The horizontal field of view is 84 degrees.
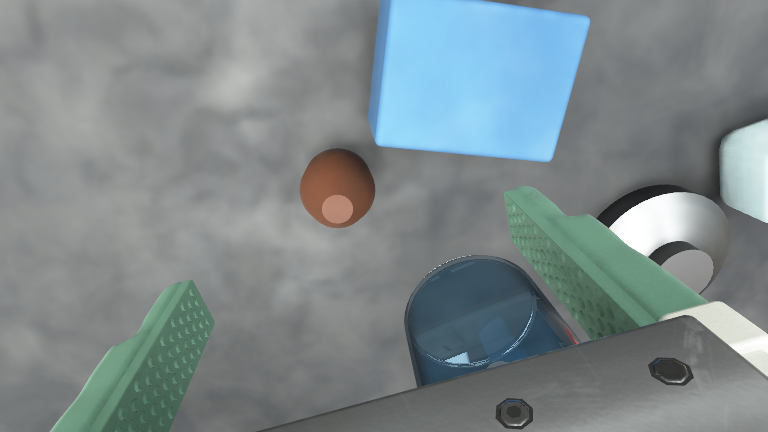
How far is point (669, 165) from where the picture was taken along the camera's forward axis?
256 mm

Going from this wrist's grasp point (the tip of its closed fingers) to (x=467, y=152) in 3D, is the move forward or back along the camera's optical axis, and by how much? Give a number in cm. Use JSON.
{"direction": "forward", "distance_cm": 3.2}

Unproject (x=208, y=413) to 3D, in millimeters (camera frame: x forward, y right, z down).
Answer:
(298, -122, 138)

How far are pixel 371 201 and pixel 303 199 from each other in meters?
0.033

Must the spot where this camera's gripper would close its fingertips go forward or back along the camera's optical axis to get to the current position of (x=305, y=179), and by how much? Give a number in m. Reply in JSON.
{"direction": "forward", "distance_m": 0.055}

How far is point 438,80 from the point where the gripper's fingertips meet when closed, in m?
0.079

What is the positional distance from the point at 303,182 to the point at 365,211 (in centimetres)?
3.3

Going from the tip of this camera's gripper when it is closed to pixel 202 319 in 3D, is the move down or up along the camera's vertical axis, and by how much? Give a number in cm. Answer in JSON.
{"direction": "down", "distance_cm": 2.0}

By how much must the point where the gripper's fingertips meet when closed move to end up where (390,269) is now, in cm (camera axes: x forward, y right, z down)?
(11.5, 1.4, 1.8)

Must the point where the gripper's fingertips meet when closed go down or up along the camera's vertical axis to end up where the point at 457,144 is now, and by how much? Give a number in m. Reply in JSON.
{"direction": "up", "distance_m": 0.046}

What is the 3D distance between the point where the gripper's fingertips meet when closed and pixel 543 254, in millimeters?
63

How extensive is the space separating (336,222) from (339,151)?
0.040 m

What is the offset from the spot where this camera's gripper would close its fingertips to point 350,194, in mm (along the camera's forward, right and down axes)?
(42, -5, -25)

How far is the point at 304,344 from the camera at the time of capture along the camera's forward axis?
0.928ft

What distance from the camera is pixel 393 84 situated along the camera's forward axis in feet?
0.556

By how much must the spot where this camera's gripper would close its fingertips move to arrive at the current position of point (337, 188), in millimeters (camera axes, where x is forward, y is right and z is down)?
(41, -11, -28)

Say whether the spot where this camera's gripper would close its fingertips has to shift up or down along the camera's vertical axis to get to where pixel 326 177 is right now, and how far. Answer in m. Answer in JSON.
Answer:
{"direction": "up", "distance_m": 0.033}

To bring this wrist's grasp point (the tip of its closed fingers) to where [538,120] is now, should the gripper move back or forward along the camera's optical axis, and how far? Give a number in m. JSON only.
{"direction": "forward", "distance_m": 0.029}

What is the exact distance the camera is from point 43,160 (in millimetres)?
221

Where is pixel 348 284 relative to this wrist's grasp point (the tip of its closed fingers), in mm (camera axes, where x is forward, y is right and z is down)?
(116, -12, 28)
